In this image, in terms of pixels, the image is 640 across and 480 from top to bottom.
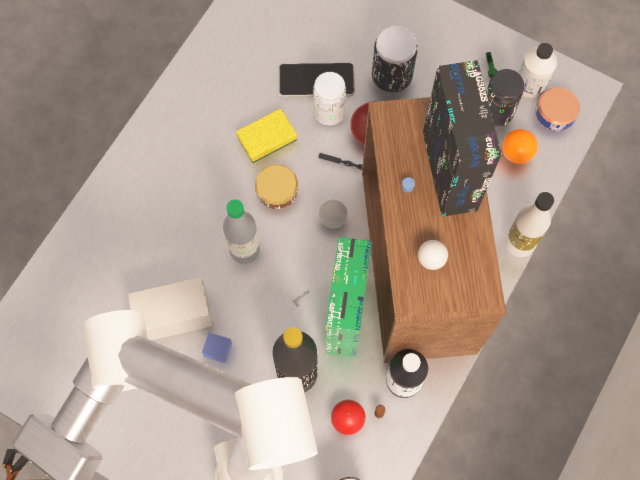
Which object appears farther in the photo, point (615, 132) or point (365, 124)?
point (615, 132)

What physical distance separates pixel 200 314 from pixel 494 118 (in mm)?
709

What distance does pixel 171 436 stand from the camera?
1798 mm

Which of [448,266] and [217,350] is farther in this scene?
[217,350]

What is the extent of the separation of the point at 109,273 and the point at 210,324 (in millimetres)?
229

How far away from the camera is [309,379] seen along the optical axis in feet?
5.692

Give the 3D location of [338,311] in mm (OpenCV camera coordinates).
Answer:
(31, 121, 1650)

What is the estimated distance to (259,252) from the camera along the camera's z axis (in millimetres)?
1912

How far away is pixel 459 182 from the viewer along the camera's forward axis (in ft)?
4.828

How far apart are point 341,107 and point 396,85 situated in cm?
13.6

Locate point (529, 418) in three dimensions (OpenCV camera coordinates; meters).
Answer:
(0.562, 0.479, 2.622)

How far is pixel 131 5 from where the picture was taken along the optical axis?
9.980 ft

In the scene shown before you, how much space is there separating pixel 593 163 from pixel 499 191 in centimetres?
101.9

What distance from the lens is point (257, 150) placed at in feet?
6.407

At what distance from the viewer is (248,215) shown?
5.794ft

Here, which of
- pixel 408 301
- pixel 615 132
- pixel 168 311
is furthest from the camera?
pixel 615 132

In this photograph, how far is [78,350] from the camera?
1.851 metres

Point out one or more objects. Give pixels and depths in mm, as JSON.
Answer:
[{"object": "box", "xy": [460, 138], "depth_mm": 1402}, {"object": "bottle", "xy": [406, 373], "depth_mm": 1695}]
